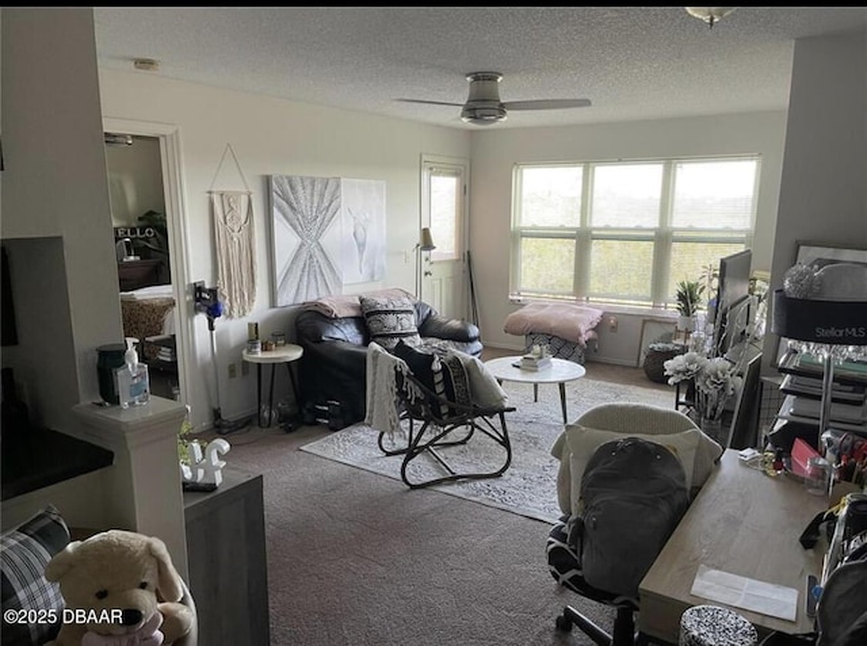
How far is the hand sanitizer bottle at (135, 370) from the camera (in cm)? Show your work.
Opposite edges: (129, 338), (135, 405)
Real size ≈ 17.4 cm
Apparent size = √((135 − 129)² + (405 − 338)²) = 67 px
Focal length ≈ 620 px
Depth = focal length × real size / apparent size = 620 × 17.4 / 67 = 161.0 cm
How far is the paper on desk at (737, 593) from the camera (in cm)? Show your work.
Opposite edges: (693, 580), (797, 606)
Real size ≈ 26.0 cm
Apparent size = √((797 − 693)² + (606 − 580)²) = 107 px
Depth = focal length × real size / apparent size = 620 × 26.0 / 107 = 150.7 cm
